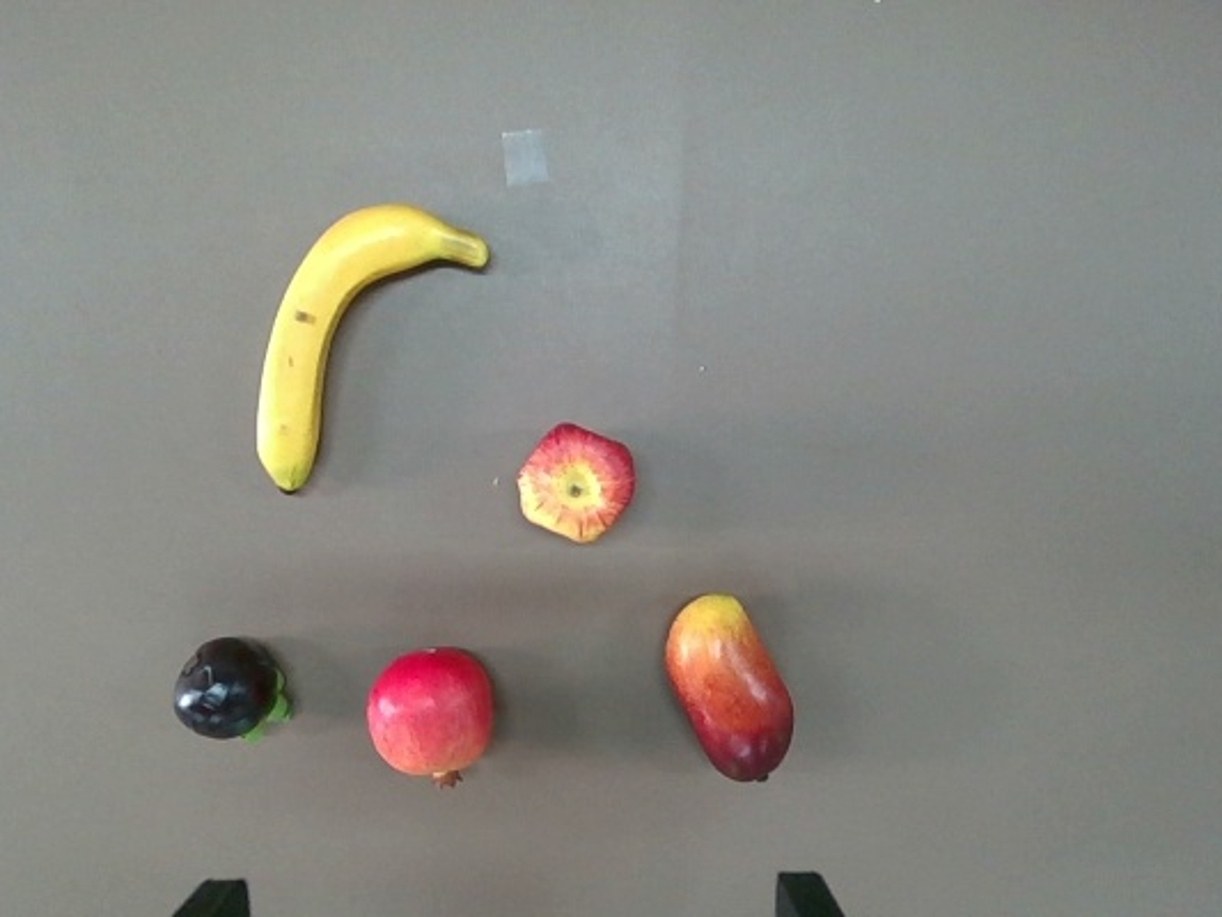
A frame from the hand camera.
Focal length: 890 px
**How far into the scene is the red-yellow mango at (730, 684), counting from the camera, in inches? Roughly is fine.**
21 inches or so.

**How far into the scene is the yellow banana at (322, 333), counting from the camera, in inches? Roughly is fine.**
20 inches or so.

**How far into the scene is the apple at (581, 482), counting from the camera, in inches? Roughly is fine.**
20 inches or so.

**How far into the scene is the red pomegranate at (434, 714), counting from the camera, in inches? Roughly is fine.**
21 inches or so.

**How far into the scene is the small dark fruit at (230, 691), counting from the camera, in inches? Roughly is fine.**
21 inches or so.

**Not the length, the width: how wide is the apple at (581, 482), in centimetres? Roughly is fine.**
About 6 centimetres.

